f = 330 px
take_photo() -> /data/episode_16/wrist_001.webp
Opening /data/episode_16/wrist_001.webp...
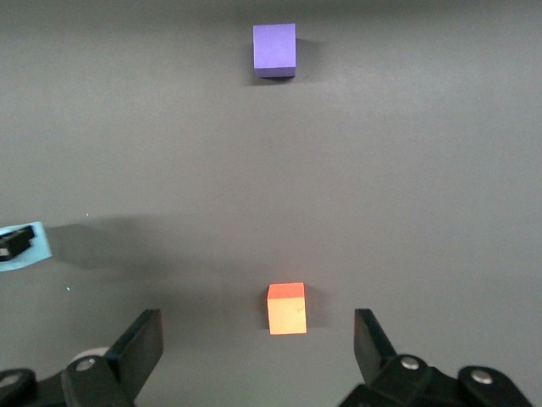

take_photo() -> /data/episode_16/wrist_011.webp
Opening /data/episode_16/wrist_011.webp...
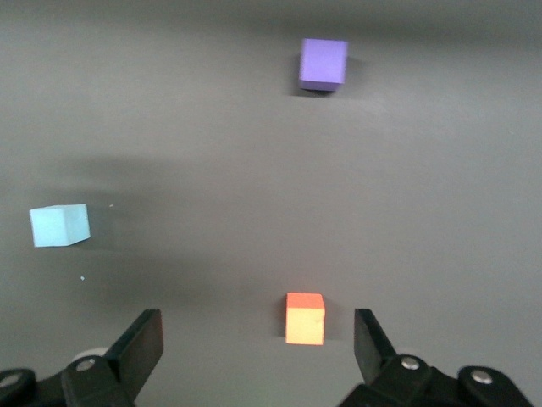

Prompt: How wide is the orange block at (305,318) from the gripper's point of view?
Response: About 0.06 m

